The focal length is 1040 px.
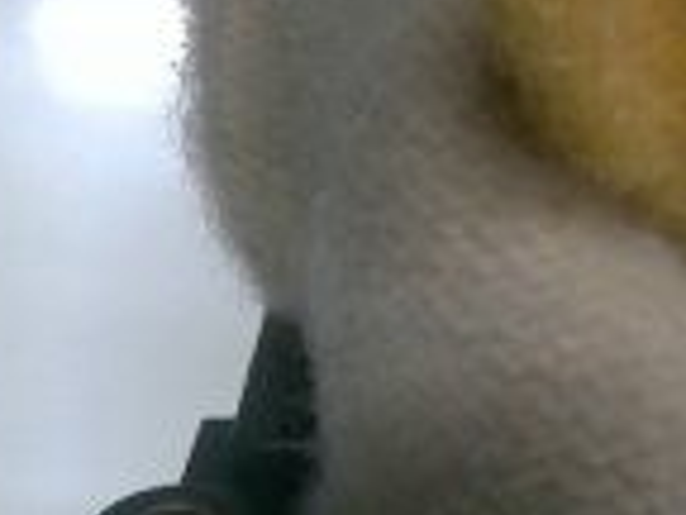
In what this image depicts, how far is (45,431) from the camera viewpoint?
25.2 cm

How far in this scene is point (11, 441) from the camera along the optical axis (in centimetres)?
25.1

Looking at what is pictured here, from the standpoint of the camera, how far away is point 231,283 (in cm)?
26.2

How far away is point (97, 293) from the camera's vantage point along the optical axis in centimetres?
25.9

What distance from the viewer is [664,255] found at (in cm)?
5.8

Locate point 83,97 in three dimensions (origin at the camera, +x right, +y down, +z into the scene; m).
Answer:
(-0.064, -0.039, 0.267)

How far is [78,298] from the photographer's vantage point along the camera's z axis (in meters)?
0.259

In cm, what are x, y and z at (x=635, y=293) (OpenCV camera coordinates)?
(1.6, 0.2, 5.7)

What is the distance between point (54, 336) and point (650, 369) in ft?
0.721

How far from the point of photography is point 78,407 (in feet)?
0.833

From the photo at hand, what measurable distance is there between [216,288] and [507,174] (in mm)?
206

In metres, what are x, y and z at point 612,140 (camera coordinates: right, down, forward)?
(0.015, -0.006, 0.058)

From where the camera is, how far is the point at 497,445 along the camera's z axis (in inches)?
2.26

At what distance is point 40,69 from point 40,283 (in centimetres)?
5.3

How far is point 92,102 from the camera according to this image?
267mm
